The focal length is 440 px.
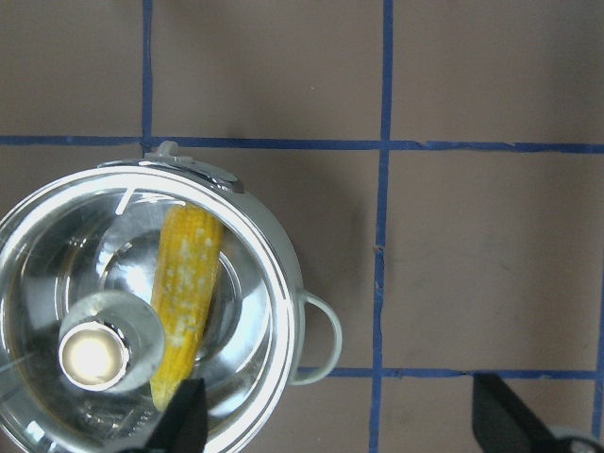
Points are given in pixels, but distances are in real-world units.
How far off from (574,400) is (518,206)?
216mm

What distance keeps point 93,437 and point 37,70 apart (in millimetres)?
353

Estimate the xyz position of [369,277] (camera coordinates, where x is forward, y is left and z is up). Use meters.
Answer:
(0.453, -0.067, -0.053)

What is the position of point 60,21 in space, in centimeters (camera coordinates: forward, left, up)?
(43.6, 24.3, 20.5)

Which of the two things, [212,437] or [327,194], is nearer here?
[212,437]

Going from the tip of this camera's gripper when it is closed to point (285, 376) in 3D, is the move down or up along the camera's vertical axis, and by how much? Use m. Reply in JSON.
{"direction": "down", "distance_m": 0.054}

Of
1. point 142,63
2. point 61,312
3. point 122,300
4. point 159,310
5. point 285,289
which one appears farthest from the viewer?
point 142,63

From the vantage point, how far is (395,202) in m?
0.447

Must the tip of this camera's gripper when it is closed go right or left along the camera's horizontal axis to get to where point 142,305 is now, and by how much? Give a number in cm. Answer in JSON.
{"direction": "left", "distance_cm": 11.8}

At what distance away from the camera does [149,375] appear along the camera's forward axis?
0.288 m

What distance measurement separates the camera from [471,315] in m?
0.455

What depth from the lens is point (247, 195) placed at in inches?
14.84

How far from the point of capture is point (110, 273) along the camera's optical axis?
41.2 cm

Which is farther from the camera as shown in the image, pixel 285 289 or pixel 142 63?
pixel 142 63

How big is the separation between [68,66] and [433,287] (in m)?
0.433

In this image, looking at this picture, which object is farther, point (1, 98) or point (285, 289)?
point (1, 98)

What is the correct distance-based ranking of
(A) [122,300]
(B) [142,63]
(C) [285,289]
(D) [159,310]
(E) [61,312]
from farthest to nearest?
1. (B) [142,63]
2. (E) [61,312]
3. (D) [159,310]
4. (C) [285,289]
5. (A) [122,300]

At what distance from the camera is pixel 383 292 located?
1.488ft

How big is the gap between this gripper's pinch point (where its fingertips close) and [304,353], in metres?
0.307

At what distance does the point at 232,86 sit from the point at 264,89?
0.106 ft

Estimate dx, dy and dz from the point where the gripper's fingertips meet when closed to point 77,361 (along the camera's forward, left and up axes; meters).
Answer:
(0.099, 0.146, -0.022)

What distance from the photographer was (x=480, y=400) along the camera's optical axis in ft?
0.453

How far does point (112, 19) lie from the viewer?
1.429 feet

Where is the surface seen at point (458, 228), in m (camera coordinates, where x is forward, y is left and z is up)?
(0.449, -0.157, -0.002)

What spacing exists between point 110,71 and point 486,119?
1.247 ft

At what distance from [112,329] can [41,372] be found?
141 mm

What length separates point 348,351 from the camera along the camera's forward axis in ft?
1.503
